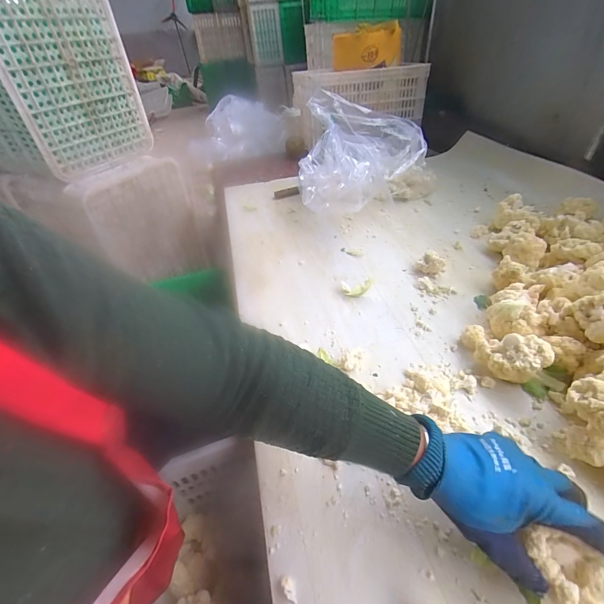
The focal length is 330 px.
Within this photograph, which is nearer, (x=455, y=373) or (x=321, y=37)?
(x=455, y=373)

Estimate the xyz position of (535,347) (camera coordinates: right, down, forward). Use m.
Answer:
(0.340, 0.066, 0.477)

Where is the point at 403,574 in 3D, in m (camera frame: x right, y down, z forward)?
(0.109, 0.291, 0.349)

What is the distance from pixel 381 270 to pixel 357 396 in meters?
0.523

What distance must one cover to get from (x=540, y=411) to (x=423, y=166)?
33.16 inches

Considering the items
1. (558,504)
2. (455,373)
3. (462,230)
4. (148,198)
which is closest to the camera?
(558,504)

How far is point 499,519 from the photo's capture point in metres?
0.293

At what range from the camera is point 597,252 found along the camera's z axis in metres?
0.603

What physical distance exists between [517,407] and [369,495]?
0.262 metres

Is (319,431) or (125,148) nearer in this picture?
(319,431)

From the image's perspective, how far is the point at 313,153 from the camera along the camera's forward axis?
0.996m

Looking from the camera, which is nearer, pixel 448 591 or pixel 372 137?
pixel 448 591

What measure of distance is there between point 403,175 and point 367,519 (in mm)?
1008

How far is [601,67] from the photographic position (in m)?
1.000

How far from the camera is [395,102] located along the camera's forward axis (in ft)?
4.371

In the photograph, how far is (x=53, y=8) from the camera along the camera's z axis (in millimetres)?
769

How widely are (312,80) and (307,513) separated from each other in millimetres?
1411

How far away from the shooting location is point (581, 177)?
0.823 meters

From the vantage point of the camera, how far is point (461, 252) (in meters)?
0.819

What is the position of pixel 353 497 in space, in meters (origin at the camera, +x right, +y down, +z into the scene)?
(0.065, 0.246, 0.412)

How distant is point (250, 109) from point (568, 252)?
1552 millimetres

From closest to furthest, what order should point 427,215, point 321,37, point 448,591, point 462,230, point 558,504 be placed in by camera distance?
point 558,504
point 448,591
point 462,230
point 427,215
point 321,37

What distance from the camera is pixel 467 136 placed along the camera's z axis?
1213 millimetres
